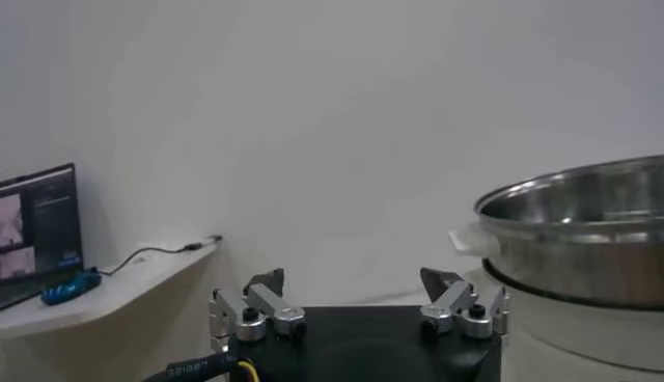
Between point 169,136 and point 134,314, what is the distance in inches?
17.52

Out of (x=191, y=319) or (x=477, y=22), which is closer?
(x=477, y=22)

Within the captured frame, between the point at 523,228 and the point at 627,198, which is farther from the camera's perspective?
the point at 627,198

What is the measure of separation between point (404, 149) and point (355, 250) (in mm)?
239

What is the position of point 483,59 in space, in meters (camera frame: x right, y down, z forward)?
(0.291, -0.262, 0.662)

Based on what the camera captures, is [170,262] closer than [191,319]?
Yes

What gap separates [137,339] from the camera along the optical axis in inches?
32.98

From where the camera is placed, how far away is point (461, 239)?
40.2 cm

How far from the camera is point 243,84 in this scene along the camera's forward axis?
2.406 ft

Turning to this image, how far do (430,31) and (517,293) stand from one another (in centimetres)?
53.1

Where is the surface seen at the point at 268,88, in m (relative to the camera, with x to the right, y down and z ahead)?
(-0.143, -0.225, 0.727)

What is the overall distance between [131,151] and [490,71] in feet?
2.625

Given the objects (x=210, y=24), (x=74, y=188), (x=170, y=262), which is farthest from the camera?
(x=74, y=188)

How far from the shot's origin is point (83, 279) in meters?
0.554

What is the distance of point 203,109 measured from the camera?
752mm

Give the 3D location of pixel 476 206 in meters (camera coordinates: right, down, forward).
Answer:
(0.185, 0.015, 0.445)

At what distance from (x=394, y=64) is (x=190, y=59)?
44.2cm

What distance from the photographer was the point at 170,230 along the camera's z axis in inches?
31.38

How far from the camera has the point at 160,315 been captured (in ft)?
2.702

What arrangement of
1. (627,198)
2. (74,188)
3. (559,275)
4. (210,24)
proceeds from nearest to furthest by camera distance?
(559,275) < (627,198) < (210,24) < (74,188)

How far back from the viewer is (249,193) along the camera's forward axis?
76.1cm

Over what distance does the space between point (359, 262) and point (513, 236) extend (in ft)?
1.450

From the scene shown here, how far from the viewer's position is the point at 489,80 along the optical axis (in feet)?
2.182
